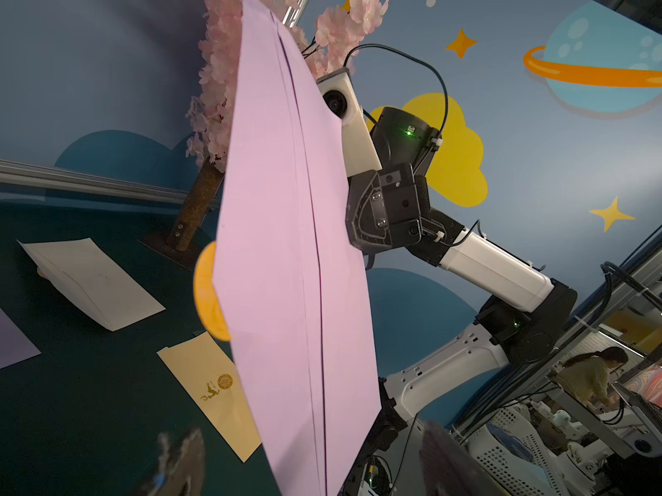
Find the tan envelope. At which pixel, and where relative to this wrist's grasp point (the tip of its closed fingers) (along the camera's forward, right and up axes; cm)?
(217, 394), offset (34.4, -18.3, -17.2)

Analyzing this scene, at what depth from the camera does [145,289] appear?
20.15 inches

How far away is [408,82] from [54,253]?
826 millimetres

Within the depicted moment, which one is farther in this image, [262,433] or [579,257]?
[579,257]

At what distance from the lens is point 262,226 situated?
0.079 m

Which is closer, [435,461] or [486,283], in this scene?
[435,461]

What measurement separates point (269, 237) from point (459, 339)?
0.494 meters

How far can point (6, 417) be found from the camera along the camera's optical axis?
10.09 inches

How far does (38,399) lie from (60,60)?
0.497m

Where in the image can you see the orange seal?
(205, 296)

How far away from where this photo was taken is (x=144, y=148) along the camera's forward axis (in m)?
0.650

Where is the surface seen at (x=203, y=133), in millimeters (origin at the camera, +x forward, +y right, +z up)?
(577, -266, 219)

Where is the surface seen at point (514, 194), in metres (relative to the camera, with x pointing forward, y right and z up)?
(0.692, 0.427, 0.113)

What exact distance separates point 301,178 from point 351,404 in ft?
0.420

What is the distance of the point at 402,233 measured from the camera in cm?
26.0

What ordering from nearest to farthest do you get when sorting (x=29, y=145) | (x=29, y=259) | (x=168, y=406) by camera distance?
(x=168, y=406)
(x=29, y=259)
(x=29, y=145)

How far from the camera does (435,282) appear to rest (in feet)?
2.482

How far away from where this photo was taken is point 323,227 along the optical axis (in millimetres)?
144

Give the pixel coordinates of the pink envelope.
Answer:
(286,257)

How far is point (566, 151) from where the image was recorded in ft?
2.156
